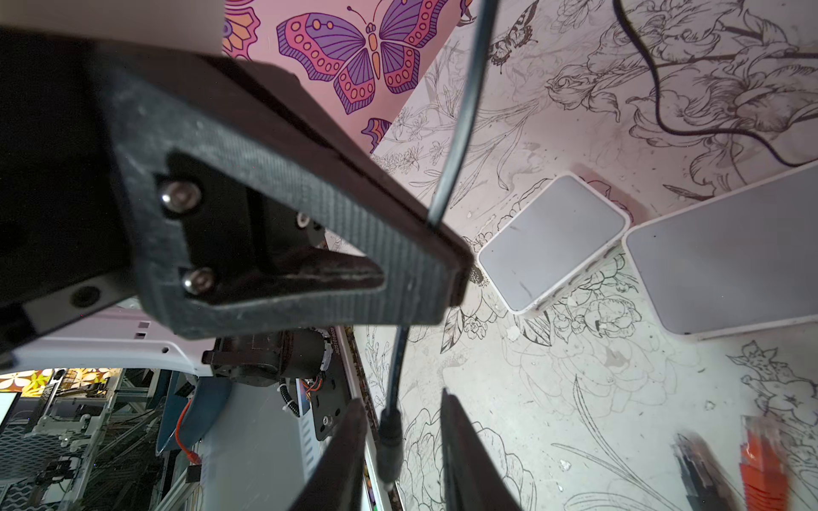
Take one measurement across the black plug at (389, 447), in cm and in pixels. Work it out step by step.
Real size: about 2.1 cm
Edges: (389, 413), (389, 484)
Apparent size = 484 - 413 = 71 px
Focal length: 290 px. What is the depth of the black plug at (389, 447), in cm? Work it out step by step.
Distance = focal length * real size / apparent size = 290 * 2.1 / 71 = 8.6 cm
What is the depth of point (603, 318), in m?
0.205
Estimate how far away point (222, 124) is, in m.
0.052
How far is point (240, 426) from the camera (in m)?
0.546
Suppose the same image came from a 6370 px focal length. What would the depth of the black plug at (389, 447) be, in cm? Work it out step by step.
Distance = focal length * real size / apparent size = 6370 * 2.1 / 71 = 188.4 cm
